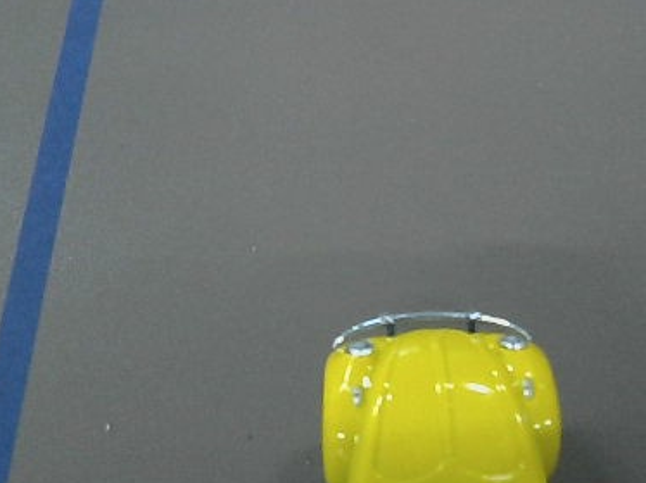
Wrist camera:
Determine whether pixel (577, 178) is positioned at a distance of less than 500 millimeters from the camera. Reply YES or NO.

YES.

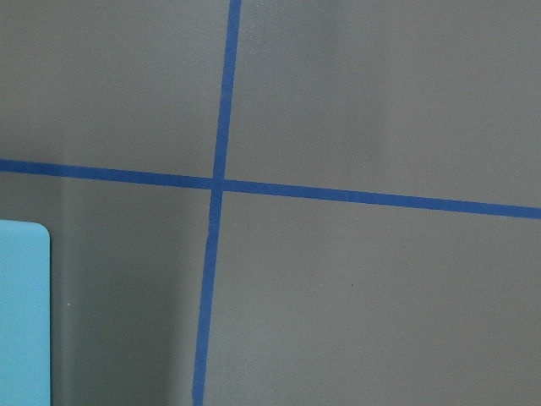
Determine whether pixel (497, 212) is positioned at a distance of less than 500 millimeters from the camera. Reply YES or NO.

YES.

